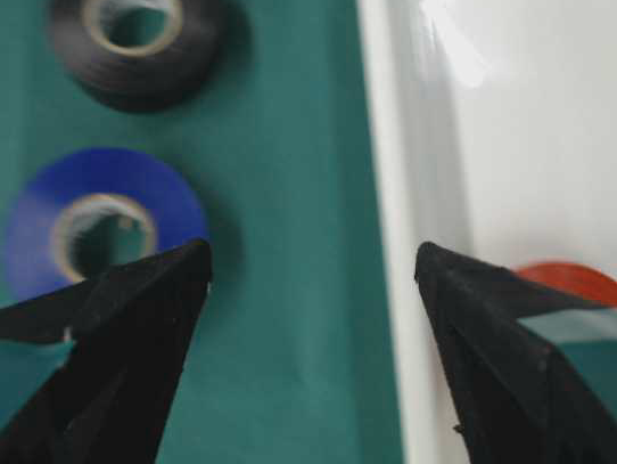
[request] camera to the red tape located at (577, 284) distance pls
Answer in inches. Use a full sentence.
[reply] The red tape located at (577, 284) is at a depth of 10.6 inches.
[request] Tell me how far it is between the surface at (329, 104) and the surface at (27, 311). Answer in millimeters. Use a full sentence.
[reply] The 3D distance between the surface at (329, 104) and the surface at (27, 311) comes to 224 millimeters.
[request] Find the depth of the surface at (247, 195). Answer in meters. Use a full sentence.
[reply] The depth of the surface at (247, 195) is 0.301 meters.
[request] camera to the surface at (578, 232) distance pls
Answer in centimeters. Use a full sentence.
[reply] The surface at (578, 232) has a depth from the camera of 29.8 centimeters.
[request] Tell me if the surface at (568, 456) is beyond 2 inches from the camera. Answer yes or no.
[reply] Yes
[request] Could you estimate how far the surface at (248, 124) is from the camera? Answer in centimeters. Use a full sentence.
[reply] The surface at (248, 124) is at a depth of 31.0 centimeters.
